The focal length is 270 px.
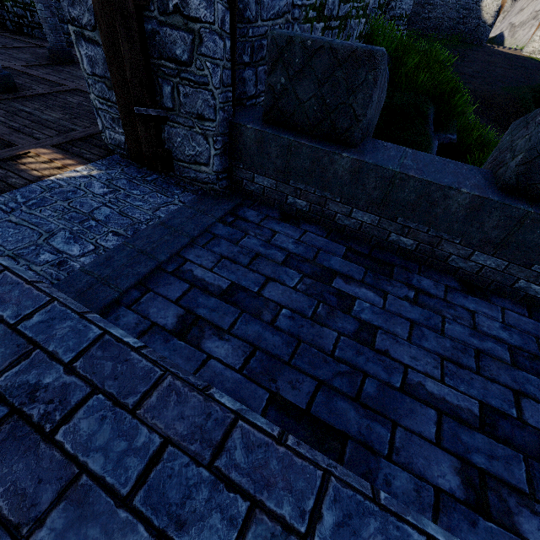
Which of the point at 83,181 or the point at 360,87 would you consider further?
the point at 83,181

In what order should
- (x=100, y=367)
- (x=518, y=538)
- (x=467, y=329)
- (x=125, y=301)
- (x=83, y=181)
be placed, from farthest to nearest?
(x=83, y=181) → (x=467, y=329) → (x=125, y=301) → (x=518, y=538) → (x=100, y=367)

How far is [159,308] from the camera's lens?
2641 mm

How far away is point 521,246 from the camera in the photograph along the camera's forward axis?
9.66 ft

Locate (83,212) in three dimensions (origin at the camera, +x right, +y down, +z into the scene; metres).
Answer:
(-2.43, -0.75, 3.52)

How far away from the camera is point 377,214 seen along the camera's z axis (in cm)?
349

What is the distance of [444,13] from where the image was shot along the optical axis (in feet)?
79.9

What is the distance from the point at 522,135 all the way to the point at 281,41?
2.89m

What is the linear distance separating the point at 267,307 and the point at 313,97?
8.51ft

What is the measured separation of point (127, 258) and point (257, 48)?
11.6ft

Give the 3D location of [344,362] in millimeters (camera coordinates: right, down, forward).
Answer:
(680, 841, 2459)

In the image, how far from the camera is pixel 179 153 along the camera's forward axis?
4016mm

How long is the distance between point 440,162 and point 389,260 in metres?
1.37

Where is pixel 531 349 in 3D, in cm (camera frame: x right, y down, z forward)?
(269, 82, 278)

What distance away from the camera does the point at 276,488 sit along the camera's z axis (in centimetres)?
95

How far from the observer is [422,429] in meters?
2.11

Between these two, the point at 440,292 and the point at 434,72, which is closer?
the point at 440,292

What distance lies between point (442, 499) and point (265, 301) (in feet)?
6.57

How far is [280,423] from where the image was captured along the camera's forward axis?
2045 mm

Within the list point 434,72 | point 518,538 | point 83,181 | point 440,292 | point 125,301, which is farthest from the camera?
point 434,72

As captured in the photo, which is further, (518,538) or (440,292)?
(440,292)

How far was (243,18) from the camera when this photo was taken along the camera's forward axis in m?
3.45

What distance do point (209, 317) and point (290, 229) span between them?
1.81m
